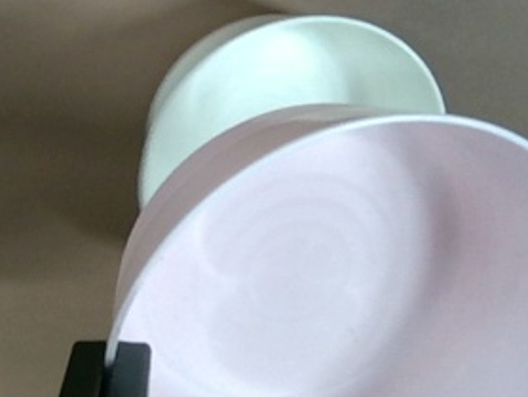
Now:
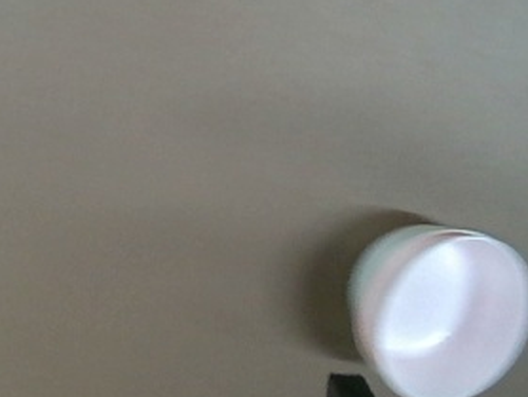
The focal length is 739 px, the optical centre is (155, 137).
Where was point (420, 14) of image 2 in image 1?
out of view
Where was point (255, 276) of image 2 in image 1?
out of view
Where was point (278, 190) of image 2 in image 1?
out of view
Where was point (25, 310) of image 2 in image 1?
out of view
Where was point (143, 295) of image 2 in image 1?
out of view
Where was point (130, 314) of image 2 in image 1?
out of view
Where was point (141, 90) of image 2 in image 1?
out of view
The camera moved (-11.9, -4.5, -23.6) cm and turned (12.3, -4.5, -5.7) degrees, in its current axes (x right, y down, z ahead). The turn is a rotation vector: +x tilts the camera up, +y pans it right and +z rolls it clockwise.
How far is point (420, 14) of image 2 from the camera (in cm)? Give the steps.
Same point in image 1: out of view, so can't triangulate
Estimated depth ≈ 50.0 cm
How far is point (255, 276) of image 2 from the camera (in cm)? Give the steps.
Same point in image 1: out of view, so can't triangulate
Estimated depth ≈ 52.3 cm
